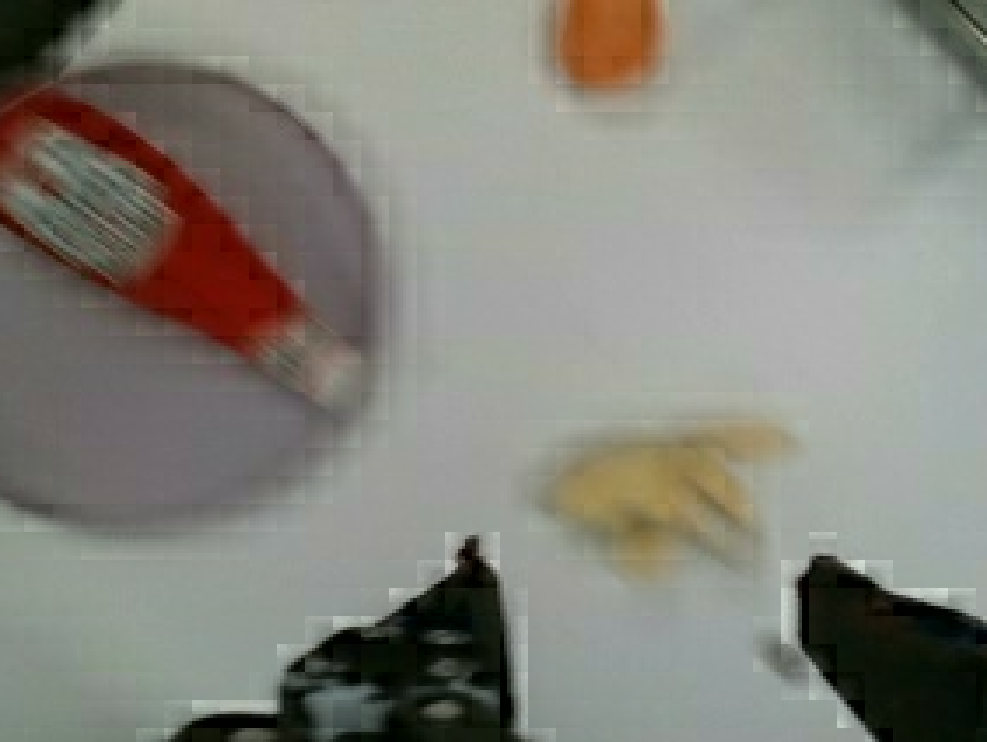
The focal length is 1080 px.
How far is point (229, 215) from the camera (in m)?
0.587
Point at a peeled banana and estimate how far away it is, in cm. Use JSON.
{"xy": [666, 491], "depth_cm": 59.5}
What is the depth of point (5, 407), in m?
0.589
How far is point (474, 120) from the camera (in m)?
0.598
